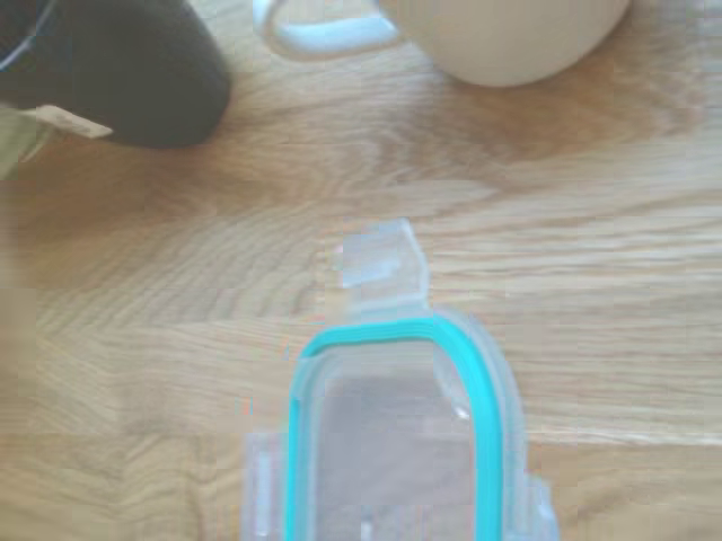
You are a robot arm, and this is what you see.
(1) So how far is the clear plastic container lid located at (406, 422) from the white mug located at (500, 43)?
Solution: It's about 13.6 cm.
